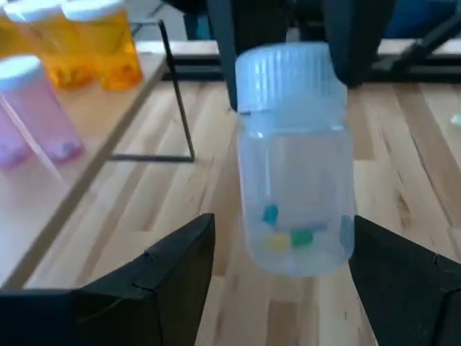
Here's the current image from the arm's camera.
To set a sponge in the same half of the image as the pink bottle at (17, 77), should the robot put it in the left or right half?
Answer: Left
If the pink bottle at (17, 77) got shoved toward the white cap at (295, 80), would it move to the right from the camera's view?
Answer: Yes
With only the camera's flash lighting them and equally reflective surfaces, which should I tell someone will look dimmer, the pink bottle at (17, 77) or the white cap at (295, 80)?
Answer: The pink bottle
